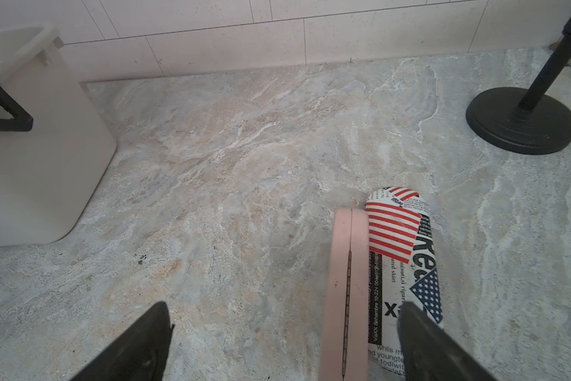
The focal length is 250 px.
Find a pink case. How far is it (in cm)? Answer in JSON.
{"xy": [348, 254], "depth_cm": 20.2}
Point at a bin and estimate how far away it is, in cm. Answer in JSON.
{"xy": [13, 184], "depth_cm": 26.4}
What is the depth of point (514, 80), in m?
0.398
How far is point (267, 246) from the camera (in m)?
0.293
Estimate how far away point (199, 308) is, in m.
0.263
